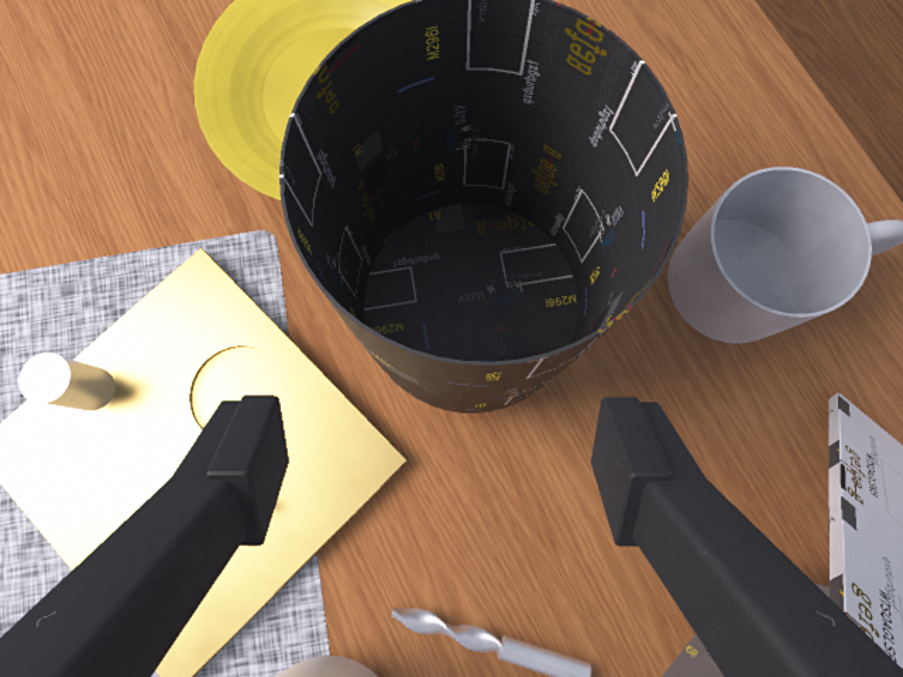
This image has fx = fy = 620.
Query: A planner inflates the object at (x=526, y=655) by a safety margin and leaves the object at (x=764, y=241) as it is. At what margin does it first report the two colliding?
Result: approximately 7.3 inches
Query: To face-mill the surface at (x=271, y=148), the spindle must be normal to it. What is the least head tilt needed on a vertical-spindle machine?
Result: approximately 26 degrees
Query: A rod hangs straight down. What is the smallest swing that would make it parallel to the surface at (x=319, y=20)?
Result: approximately 64 degrees
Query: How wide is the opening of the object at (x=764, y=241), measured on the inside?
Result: approximately 2.9 inches
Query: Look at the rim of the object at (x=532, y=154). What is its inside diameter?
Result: approximately 4.9 inches
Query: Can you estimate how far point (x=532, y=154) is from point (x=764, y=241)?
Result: approximately 6.2 inches
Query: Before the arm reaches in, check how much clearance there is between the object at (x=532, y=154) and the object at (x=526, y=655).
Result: approximately 4.1 inches
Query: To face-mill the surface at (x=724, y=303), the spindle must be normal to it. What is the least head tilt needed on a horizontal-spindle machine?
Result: approximately 0 degrees
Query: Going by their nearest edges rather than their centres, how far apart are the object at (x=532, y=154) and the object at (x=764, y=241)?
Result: approximately 2.0 inches
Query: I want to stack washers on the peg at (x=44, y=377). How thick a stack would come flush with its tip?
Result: approximately 1.6 inches
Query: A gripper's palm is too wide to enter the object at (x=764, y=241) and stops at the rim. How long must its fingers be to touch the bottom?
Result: approximately 2.3 inches
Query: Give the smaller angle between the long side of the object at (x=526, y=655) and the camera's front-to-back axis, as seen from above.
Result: approximately 72 degrees
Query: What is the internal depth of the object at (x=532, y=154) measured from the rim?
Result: approximately 6.4 inches
